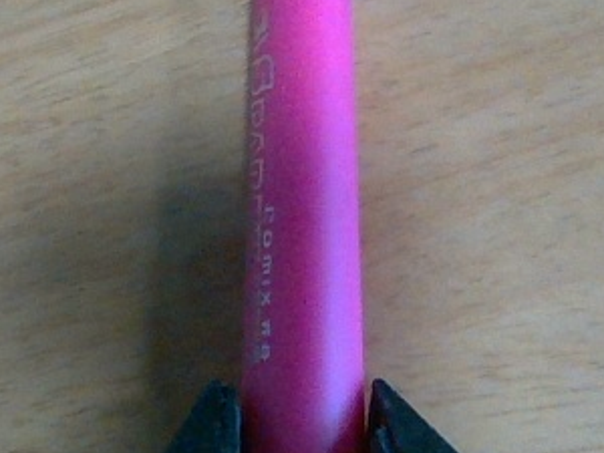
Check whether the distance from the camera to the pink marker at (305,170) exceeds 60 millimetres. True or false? true
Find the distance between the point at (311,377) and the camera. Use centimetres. roughly 9.6 centimetres
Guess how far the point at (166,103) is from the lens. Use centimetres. roughly 13.0 centimetres
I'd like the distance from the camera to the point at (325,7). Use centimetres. roughly 12.2 centimetres
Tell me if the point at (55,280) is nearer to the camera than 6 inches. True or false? true
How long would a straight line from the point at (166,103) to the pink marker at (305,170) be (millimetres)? roughly 34 millimetres
